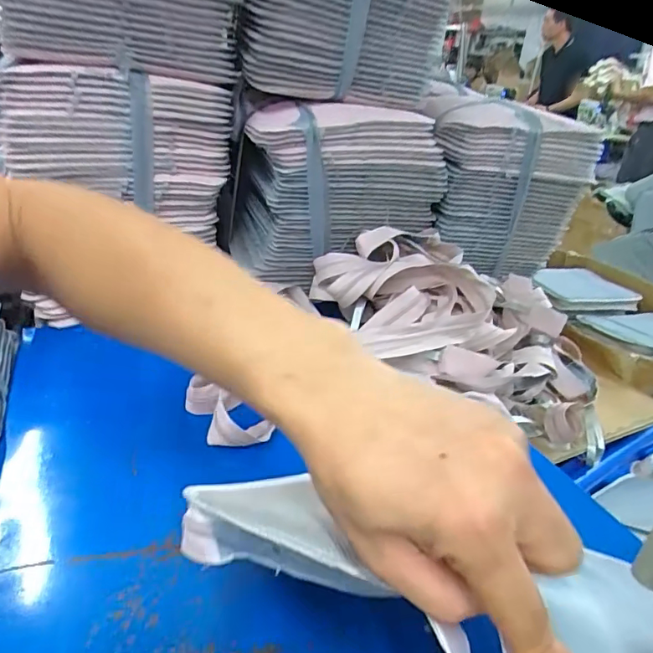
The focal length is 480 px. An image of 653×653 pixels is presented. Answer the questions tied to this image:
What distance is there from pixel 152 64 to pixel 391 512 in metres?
0.666

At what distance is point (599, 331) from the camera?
1.230 metres

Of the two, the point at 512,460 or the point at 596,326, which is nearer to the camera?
the point at 512,460

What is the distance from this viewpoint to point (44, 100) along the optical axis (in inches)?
24.34

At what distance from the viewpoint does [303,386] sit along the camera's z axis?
0.218 m

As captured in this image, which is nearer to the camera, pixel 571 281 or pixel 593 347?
pixel 593 347

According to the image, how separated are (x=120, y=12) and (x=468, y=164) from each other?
0.554 metres

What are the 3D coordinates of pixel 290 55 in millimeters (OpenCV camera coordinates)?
(-50, -380, 679)

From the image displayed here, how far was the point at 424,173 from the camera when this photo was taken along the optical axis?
796 millimetres

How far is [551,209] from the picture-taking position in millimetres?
911

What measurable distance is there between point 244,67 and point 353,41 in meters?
0.159

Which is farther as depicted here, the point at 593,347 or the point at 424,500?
the point at 593,347

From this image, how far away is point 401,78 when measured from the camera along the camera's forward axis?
2.493ft

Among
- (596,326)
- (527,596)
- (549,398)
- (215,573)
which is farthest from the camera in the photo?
(596,326)

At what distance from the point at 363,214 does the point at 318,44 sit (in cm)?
25.4

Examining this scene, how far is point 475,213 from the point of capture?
0.867 metres

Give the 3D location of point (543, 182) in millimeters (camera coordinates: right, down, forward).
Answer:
(391, -260, 869)

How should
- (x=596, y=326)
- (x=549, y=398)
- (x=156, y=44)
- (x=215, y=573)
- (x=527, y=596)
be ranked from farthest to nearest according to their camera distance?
(x=596, y=326), (x=549, y=398), (x=156, y=44), (x=215, y=573), (x=527, y=596)

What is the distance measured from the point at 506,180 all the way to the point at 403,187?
0.652ft

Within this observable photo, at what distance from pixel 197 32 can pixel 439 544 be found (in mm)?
672

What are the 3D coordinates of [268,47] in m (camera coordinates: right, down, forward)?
(-0.081, -0.388, 0.671)

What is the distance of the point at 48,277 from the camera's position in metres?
0.288

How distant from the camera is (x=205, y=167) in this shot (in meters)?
0.691
